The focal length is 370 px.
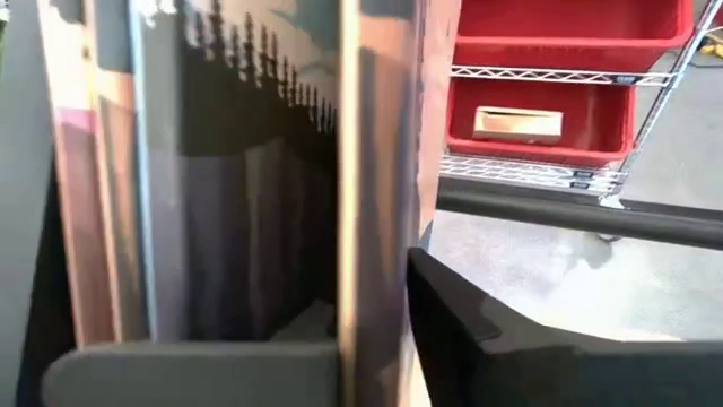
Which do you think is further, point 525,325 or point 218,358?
point 525,325

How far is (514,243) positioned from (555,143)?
1.257ft

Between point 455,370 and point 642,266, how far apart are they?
4.810 ft

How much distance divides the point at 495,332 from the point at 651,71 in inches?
47.19

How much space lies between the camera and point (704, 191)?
140.6 cm

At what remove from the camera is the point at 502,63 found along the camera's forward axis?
1.054m

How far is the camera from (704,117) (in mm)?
1716

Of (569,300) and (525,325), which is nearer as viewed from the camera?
(525,325)

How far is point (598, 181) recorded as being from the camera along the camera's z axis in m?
1.194

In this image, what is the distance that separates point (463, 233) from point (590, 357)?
1.383m

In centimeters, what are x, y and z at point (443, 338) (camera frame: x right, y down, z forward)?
(1.7, 2.8, 7.5)

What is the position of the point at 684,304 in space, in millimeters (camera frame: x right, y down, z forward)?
(981, 307, 1105)

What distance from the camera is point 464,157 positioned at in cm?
129.4

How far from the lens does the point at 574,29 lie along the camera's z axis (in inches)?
39.36

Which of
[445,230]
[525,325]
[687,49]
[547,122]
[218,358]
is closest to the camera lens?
[218,358]

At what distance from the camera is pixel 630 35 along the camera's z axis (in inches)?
37.87

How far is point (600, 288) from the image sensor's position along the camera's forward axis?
117.0 centimetres
